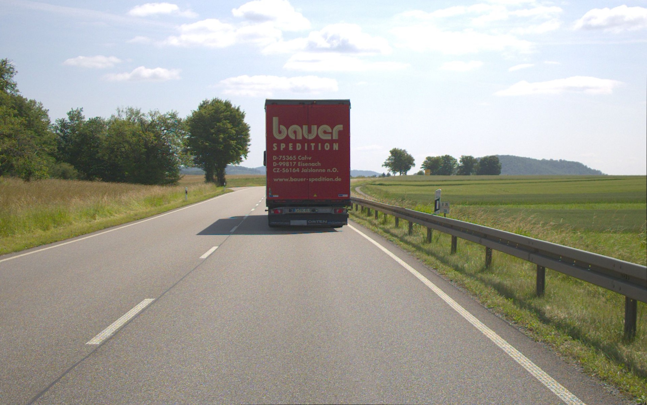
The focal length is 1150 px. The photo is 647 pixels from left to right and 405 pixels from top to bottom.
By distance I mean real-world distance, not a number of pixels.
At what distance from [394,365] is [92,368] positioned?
2.50m

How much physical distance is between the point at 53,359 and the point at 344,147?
24.3 meters

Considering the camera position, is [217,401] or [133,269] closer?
[217,401]

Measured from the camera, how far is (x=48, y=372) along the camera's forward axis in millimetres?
9205

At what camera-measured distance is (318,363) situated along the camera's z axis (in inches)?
388

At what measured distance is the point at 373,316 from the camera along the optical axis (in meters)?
13.1

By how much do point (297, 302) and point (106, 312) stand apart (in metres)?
2.45

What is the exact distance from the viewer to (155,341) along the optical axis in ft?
36.2

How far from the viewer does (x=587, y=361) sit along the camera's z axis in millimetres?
9827

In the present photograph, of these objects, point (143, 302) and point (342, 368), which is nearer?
point (342, 368)

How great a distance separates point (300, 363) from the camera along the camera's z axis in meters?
9.69

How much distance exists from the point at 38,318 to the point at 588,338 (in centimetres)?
602

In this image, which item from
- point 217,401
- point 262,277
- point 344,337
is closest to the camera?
point 217,401

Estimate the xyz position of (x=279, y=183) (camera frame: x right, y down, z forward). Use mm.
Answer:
(-1307, -461, 36267)

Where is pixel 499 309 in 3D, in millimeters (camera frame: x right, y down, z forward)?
(2123, 1320, 13757)

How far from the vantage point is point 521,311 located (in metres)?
13.2

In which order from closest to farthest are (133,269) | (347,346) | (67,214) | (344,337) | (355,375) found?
1. (355,375)
2. (347,346)
3. (344,337)
4. (133,269)
5. (67,214)

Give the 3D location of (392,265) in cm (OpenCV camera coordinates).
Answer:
(129, 120, 2091)

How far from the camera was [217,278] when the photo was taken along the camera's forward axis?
18073mm

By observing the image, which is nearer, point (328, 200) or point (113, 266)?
point (113, 266)

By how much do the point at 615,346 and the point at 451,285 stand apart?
6.73 m

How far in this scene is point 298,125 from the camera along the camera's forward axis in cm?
3385

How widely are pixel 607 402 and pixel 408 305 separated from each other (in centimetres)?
636
